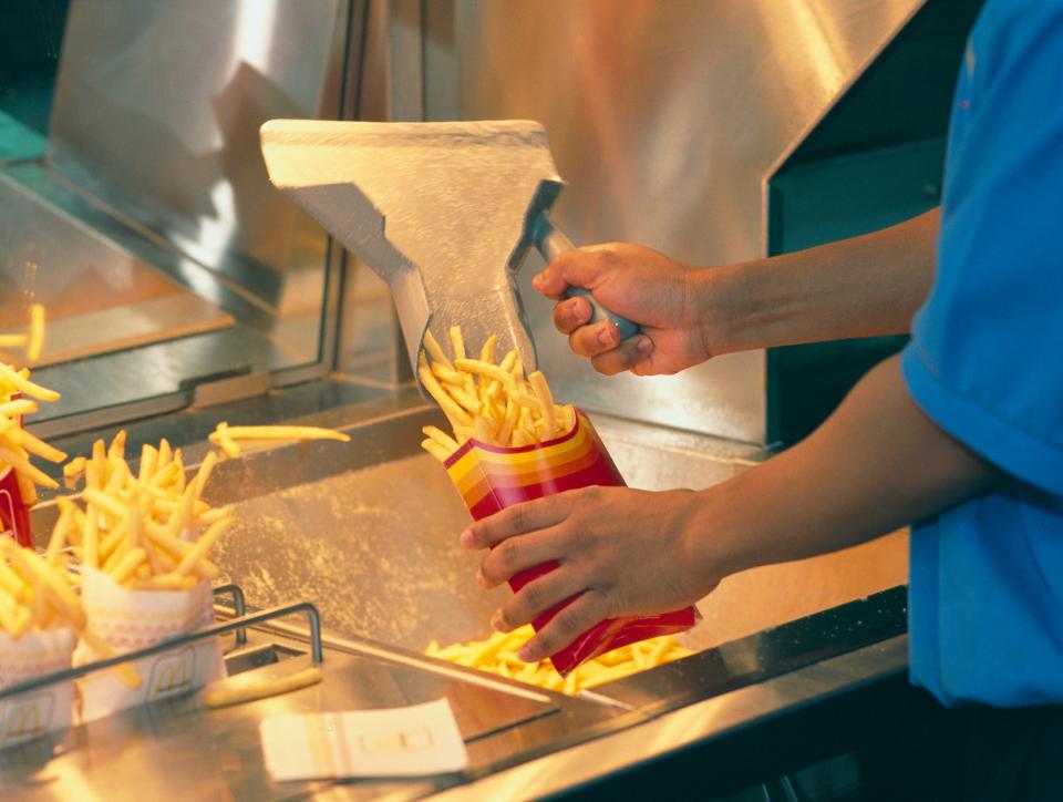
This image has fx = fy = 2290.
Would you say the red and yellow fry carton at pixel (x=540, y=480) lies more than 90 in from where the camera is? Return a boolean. False
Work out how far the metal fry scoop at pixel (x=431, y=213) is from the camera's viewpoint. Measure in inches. Around 57.3 in.
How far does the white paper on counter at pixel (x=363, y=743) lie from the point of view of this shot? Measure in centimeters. 119.5 cm from the camera.
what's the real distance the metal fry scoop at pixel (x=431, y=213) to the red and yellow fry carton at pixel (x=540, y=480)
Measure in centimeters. Estimated: 23.2 cm.
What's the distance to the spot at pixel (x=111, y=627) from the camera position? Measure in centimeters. 120.0 cm.
